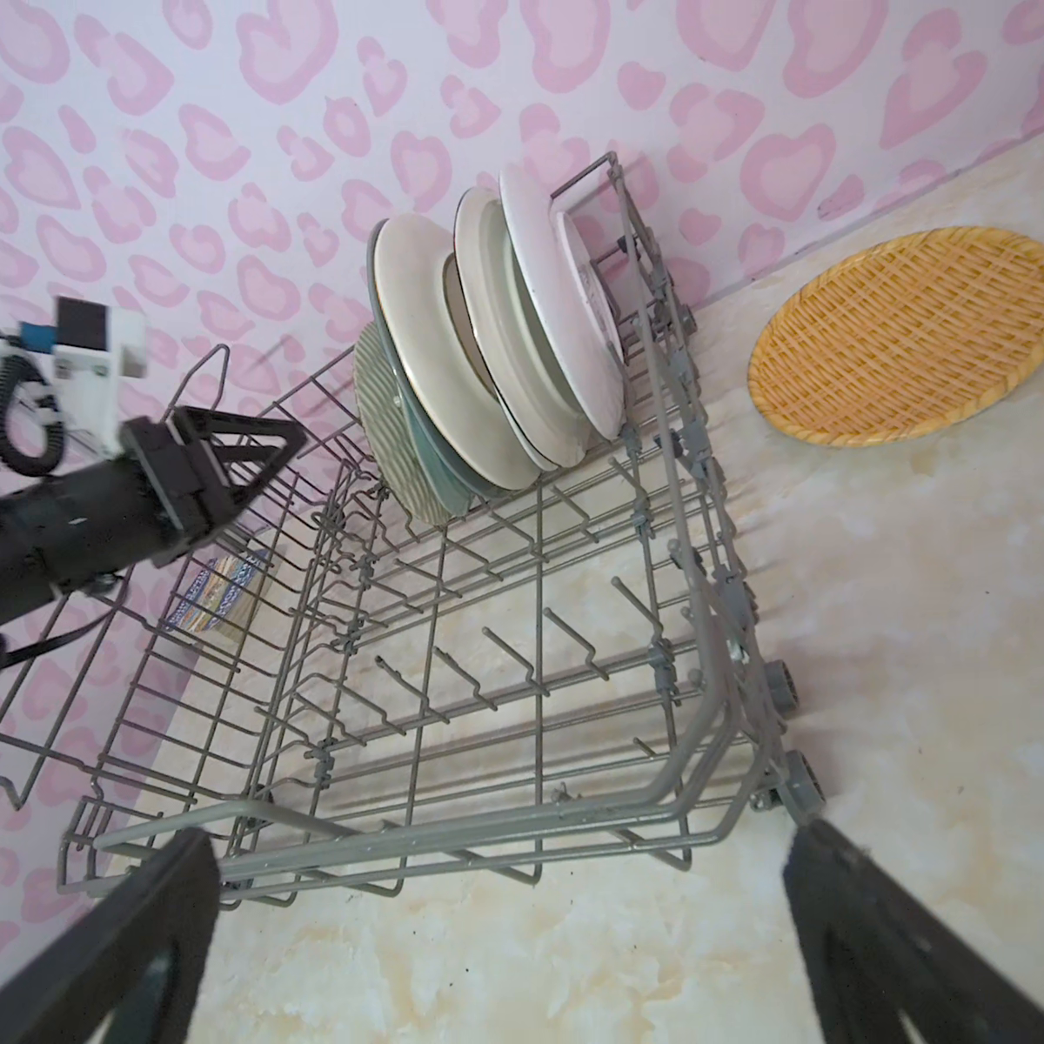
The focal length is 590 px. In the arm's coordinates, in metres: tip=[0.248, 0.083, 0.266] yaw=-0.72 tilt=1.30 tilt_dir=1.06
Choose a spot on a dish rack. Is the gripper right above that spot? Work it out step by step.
Dish rack: pixel (492, 625)
Spot straight below the gripper: (860, 1018)
Error right in the image ~ -0.180 m
Error up in the image ~ 0.254 m
Image right, in the arm's axes = (cos(yaw), sin(yaw)) = (cos(-0.72), sin(-0.72)) = (0.752, -0.659)
Image up, in the arm's axes = (-sin(yaw), cos(yaw)) = (0.659, 0.752)
Move = error right * image right + error up * image up = -0.180 * (0.752, -0.659) + 0.254 * (0.659, 0.752) = (0.032, 0.310) m
Goal = tip + move = (0.248, 0.083) + (0.032, 0.310) = (0.280, 0.393) m
Distance to move = sqrt(0.032**2 + 0.310**2) = 0.312 m
Lined up (within 0.02 m)? 0.312 >= 0.02, so no
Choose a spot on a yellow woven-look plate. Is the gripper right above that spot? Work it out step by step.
Yellow woven-look plate: pixel (921, 328)
Spot straight below the gripper: (860, 1018)
Error right in the image ~ 0.178 m
Error up in the image ~ 0.331 m
Image right, in the arm's axes = (cos(yaw), sin(yaw)) = (cos(-0.72), sin(-0.72)) = (0.752, -0.659)
Image up, in the arm's axes = (-sin(yaw), cos(yaw)) = (0.659, 0.752)
Move = error right * image right + error up * image up = 0.178 * (0.752, -0.659) + 0.331 * (0.659, 0.752) = (0.352, 0.132) m
Goal = tip + move = (0.248, 0.083) + (0.352, 0.132) = (0.600, 0.215) m
Distance to move = sqrt(0.352**2 + 0.132**2) = 0.376 m
Lined up (within 0.02 m)? 0.376 >= 0.02, so no
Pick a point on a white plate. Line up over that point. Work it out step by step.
White plate: pixel (550, 248)
Spot straight below the gripper: (860, 1018)
Error right in the image ~ 0.001 m
Error up in the image ~ 0.346 m
Image right, in the arm's axes = (cos(yaw), sin(yaw)) = (cos(-0.72), sin(-0.72)) = (0.752, -0.659)
Image up, in the arm's axes = (-sin(yaw), cos(yaw)) = (0.659, 0.752)
Move = error right * image right + error up * image up = 0.001 * (0.752, -0.659) + 0.346 * (0.659, 0.752) = (0.229, 0.260) m
Goal = tip + move = (0.248, 0.083) + (0.229, 0.260) = (0.477, 0.343) m
Distance to move = sqrt(0.229**2 + 0.260**2) = 0.346 m
Lined up before moving (within 0.02 m)? 0.346 >= 0.02, so no
